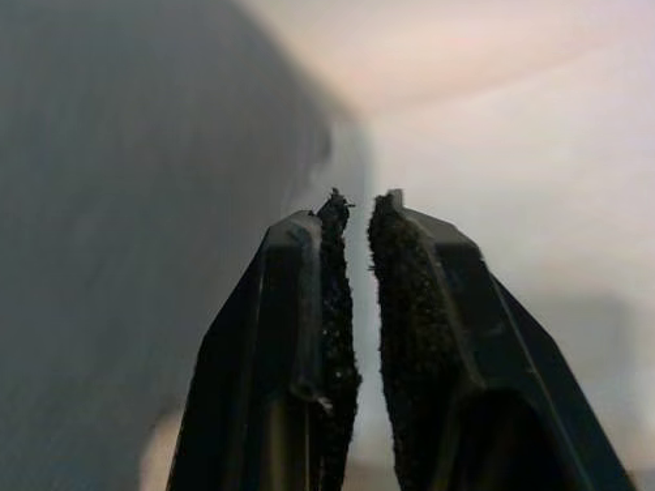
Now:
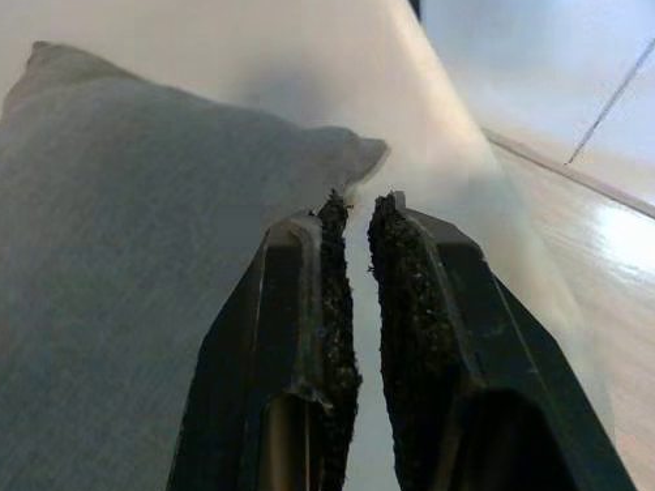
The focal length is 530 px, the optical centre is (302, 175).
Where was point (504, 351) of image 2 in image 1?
on the gripper
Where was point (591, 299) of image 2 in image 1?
out of view
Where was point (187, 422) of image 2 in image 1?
on the gripper
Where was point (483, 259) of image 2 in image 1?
on the gripper
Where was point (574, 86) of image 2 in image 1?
out of view
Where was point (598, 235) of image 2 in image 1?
out of view
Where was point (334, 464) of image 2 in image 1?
on the gripper
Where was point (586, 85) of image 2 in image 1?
out of view
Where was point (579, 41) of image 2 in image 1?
out of view
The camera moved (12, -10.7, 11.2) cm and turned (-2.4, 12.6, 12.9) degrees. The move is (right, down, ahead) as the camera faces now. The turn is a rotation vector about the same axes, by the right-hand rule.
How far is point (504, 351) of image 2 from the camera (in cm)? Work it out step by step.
Same point in image 1: it moves with the camera, so can't triangulate
Estimated depth ≈ 6.2 cm
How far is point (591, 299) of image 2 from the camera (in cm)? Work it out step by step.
Same point in image 1: out of view, so can't triangulate
Estimated depth ≈ 64.1 cm
